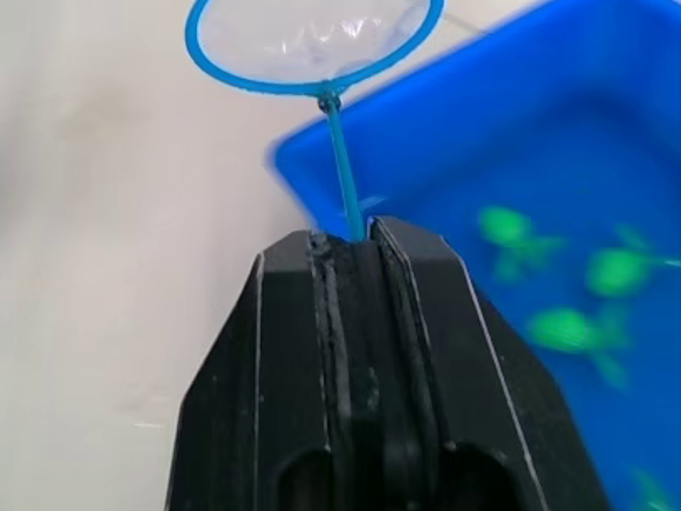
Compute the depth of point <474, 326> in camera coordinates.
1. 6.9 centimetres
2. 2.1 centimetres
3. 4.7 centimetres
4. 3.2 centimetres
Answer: 1
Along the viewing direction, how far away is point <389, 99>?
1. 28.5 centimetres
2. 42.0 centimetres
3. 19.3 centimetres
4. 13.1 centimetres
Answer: 1
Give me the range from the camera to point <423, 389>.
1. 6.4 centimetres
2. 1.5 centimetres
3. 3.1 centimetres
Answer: 1
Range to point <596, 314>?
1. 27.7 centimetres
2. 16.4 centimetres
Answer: 1
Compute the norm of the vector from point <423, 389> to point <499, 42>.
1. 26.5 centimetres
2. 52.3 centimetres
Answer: 1
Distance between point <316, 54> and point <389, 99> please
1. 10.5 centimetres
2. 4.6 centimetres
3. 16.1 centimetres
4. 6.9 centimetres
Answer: 1
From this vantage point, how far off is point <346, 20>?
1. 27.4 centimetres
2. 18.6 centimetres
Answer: 2
